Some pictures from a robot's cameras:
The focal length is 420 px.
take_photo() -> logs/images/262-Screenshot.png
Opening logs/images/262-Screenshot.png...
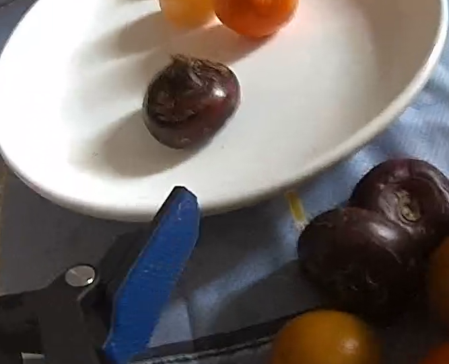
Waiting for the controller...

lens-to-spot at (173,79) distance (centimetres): 17
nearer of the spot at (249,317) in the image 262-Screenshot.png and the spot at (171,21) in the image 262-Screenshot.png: spot at (249,317) in the image 262-Screenshot.png
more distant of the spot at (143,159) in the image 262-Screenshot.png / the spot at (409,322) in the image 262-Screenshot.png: spot at (143,159) in the image 262-Screenshot.png
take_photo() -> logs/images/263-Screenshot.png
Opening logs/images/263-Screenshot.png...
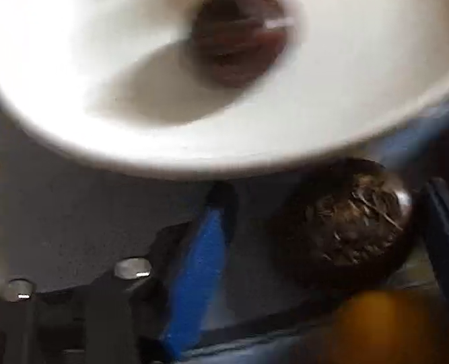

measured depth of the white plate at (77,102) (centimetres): 16
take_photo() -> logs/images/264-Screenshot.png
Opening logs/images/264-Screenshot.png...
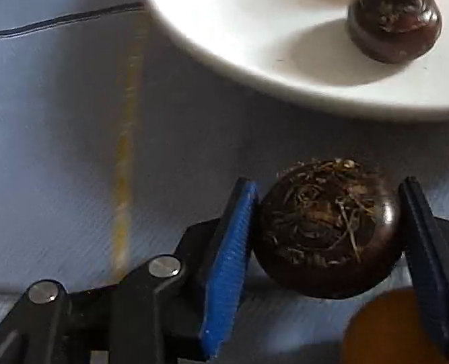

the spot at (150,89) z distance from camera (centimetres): 19
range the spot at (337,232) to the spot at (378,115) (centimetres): 5
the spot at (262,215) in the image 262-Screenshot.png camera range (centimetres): 17
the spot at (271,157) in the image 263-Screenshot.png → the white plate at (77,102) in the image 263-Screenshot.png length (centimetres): 9
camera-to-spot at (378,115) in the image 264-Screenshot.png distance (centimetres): 13
